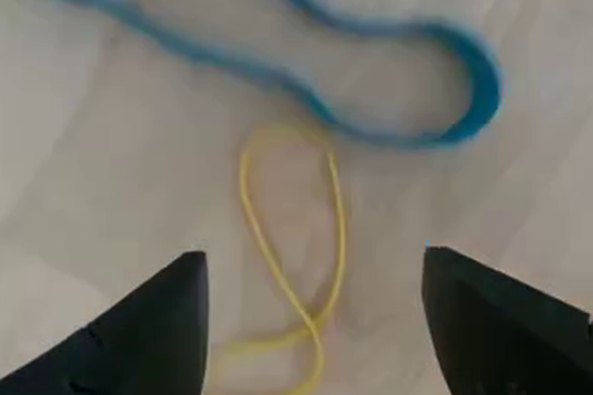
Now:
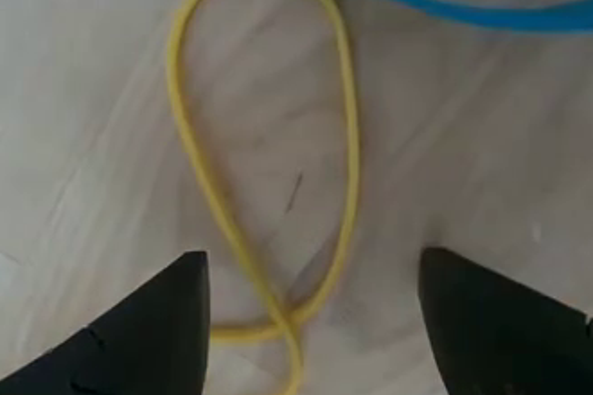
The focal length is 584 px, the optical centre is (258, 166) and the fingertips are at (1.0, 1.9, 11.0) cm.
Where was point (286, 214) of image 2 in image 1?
[306, 258]
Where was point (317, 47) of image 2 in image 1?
[317, 168]
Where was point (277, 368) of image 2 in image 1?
[305, 361]
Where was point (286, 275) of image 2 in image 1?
[308, 294]
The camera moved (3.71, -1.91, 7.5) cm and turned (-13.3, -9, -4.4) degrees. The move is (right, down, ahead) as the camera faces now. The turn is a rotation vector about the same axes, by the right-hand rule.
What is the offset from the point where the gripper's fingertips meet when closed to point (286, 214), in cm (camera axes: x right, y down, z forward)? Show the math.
In image 1: (306, 258)
Lens distortion: small
With the camera's turn undone = (306, 258) rotated by (13.3, 9, 4.4) degrees = (398, 129)
Disparity in x = 398 - 286 = 112 px
Pixels from centre = 398 - 258 = 140 px
Depth = (focal length × move right - pixels from centre × move ahead) / disparity = (584 × 3.71 - 140 × 7.5) / 112 = (2166.64 - 1050) / 112 = 1116.64 / 112 = 10.0 cm
Right of the camera = (x - centre x) × depth / focal length = (286 - 258) × 10.0 / 584 = 0.5 cm
Down from the camera = (y - centre y) × depth / focal length = (214 - 166) × 10.0 / 584 = 0.8 cm
Offset = (right, down, depth) - fingertips = (0.5, 0.8, 10.0) - (1.0, 1.9, 11.0) = (-0.5, -1.1, -1.0) cm
Between the fingers? maybe
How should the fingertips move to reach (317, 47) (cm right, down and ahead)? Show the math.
In image 1: (317, 168)
Lens distortion: small
With the camera's turn undone = (317, 168) rotated by (13.3, 9, 4.4) degrees = (420, 36)
Disparity in x = 420 - 317 = 103 px
Pixels from centre = 420 - 258 = 162 px
Depth = (focal length × move right - pixels from centre × move ahead) / disparity = (584 × 3.71 - 162 × 7.5) / 103 = (2166.64 - 1215) / 103 = 951.64 / 103 = 9.2 cm
Right of the camera = (x - centre x) × depth / focal length = (317 - 258) × 9.2 / 584 = 0.9 cm
Down from the camera = (y - centre y) × depth / focal length = (47 - 166) × 9.2 / 584 = -1.9 cm
Offset = (right, down, depth) - fingertips = (0.9, -1.9, 9.2) - (1.0, 1.9, 11.0) = (-0.1, -3.8, -1.8) cm
Between the fingers? no
